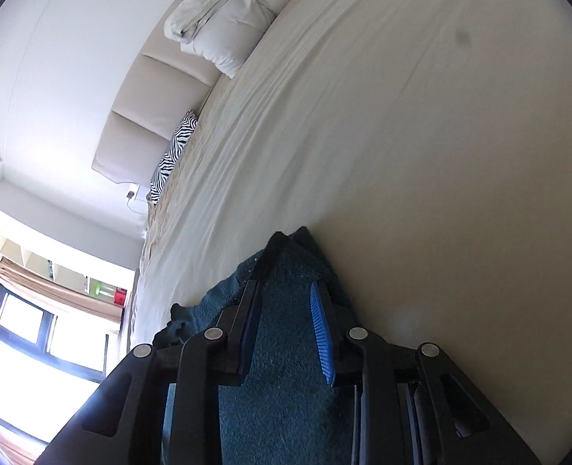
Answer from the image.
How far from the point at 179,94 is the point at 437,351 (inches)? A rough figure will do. About 63 inches.
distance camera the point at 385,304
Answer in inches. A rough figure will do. About 4 inches.
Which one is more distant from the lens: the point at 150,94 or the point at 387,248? The point at 150,94.
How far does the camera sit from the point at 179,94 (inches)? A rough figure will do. About 47 inches.
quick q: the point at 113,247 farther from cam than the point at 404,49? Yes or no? Yes.
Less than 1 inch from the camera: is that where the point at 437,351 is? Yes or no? No.
